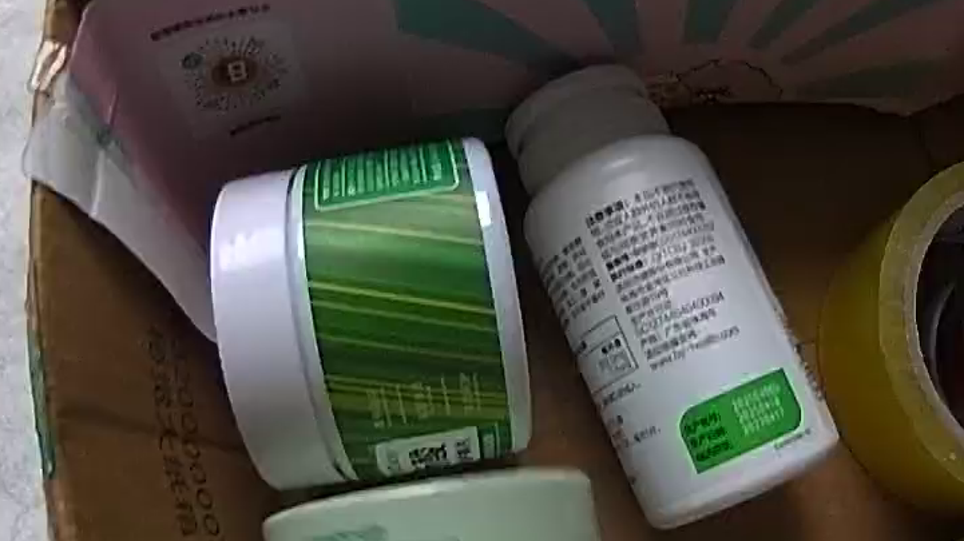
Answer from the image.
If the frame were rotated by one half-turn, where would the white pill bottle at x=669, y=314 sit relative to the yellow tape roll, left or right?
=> right
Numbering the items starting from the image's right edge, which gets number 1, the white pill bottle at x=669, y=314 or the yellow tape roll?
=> the yellow tape roll
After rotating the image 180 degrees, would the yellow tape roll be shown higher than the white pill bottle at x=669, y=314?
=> yes
